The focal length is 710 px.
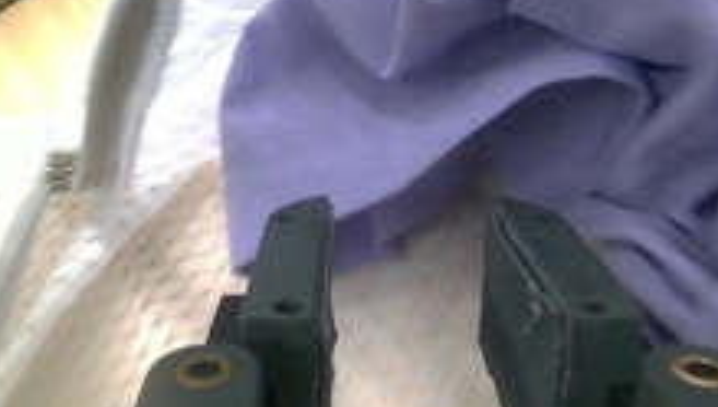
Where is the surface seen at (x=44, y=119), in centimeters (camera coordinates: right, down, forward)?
(-9.8, -2.6, 22.0)

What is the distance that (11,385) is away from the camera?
0.547 ft

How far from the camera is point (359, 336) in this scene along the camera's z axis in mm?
153

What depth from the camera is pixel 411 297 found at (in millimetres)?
154

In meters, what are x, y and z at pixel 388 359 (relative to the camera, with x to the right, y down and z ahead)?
(0.006, 0.032, 0.148)

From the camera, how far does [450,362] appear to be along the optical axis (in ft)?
0.471

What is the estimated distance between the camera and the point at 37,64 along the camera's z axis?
0.245 metres

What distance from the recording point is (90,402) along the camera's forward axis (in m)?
0.160

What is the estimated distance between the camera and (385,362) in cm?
14.7

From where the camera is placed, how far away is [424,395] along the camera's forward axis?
141 mm
